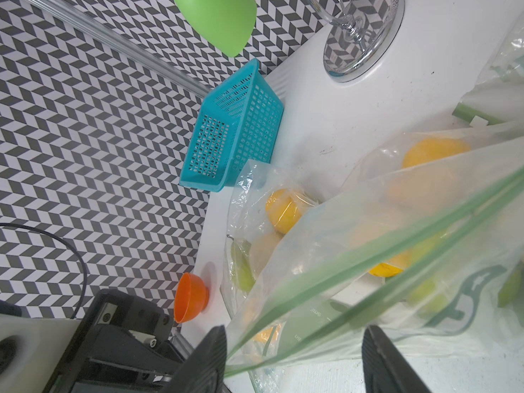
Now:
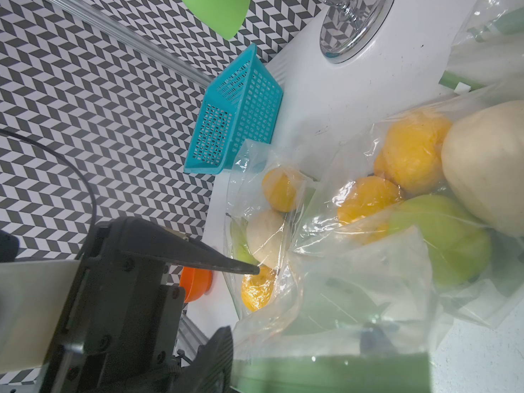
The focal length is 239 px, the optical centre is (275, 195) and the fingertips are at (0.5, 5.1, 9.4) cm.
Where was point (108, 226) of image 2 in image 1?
[107, 292]
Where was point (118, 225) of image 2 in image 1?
[116, 293]
